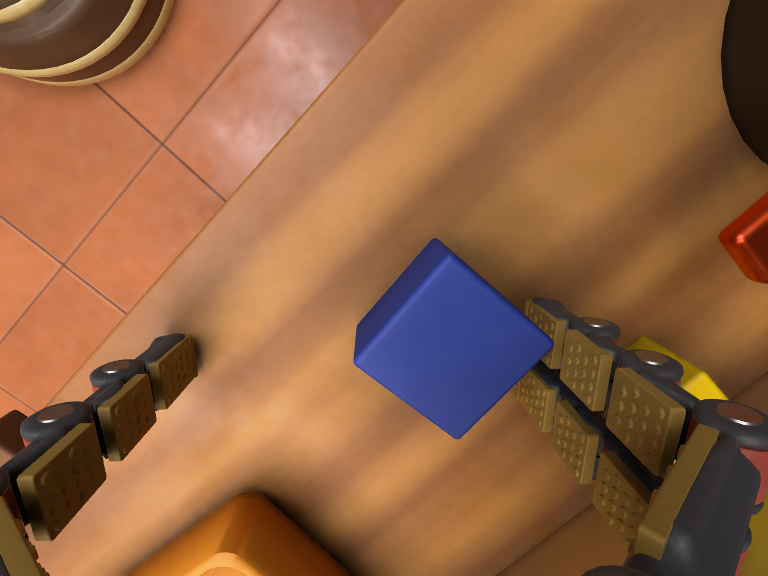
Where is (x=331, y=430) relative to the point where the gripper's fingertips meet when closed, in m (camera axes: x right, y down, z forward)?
(-0.013, 0.036, 0.010)

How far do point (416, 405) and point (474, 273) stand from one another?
4.8cm

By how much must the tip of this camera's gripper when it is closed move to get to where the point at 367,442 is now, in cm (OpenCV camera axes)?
(0.2, 4.3, 1.2)

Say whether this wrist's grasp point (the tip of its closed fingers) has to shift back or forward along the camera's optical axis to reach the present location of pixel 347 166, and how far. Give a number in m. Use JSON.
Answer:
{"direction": "back", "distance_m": 0.020}

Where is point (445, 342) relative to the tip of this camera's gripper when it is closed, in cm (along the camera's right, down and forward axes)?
(2.9, -0.8, -3.7)

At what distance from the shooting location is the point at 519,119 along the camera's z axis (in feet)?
0.473

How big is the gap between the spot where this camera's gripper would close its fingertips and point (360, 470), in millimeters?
59

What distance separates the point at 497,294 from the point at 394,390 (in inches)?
1.81

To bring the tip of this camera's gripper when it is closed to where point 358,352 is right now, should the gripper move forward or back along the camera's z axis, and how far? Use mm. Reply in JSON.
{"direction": "back", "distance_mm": 34}

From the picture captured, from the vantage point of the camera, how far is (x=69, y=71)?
78.8 centimetres

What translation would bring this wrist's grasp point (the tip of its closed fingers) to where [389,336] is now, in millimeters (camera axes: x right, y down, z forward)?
(11, -10, -38)

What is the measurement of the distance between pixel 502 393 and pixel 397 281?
5.4 centimetres

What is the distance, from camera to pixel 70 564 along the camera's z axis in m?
0.191

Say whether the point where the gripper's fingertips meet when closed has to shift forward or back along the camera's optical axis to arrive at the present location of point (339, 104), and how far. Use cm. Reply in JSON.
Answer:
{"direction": "back", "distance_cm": 2.6}

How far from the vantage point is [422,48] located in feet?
0.449

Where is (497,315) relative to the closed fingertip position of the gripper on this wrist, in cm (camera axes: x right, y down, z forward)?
(4.5, -1.7, -3.9)

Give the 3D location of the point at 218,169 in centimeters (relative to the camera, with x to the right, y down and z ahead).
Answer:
(-38.9, -27.8, 95.0)

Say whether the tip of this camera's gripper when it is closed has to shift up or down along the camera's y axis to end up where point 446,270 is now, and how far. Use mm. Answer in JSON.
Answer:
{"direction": "up", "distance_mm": 31}

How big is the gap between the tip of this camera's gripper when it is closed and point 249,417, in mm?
57

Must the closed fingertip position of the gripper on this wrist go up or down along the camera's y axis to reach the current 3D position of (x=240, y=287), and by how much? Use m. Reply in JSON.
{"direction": "up", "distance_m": 0.026}
